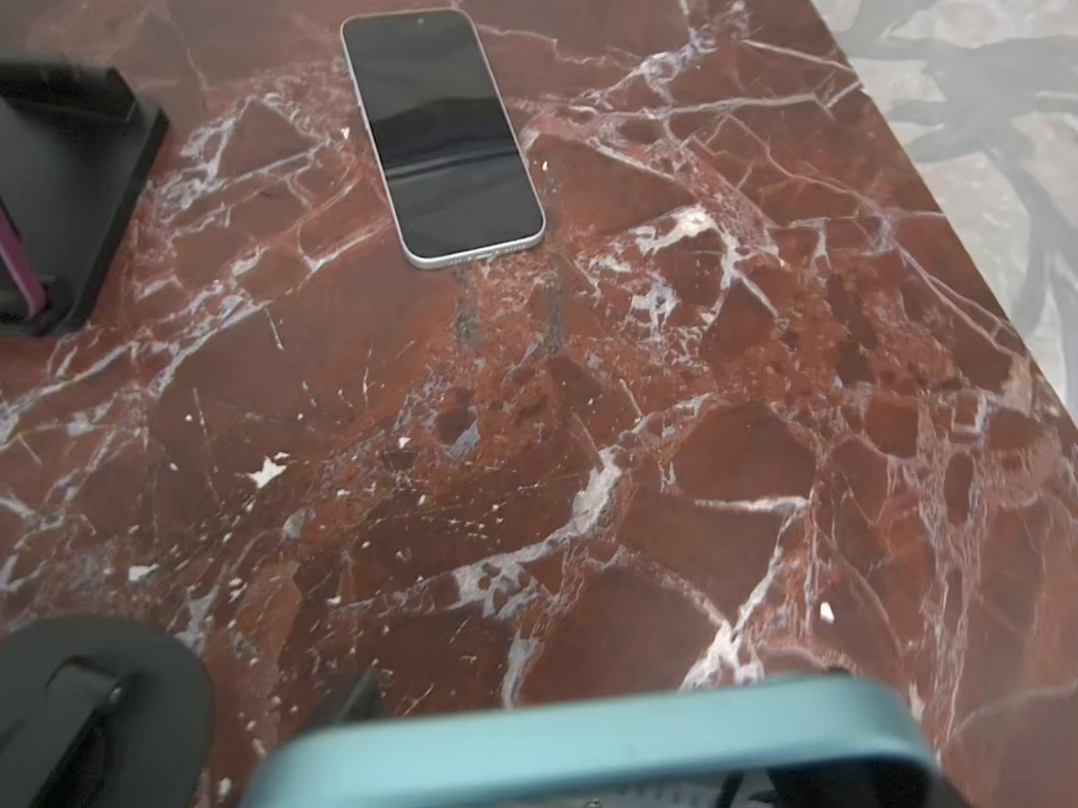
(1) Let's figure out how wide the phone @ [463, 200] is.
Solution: approx. 71 mm
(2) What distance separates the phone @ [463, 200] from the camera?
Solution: approx. 282 mm
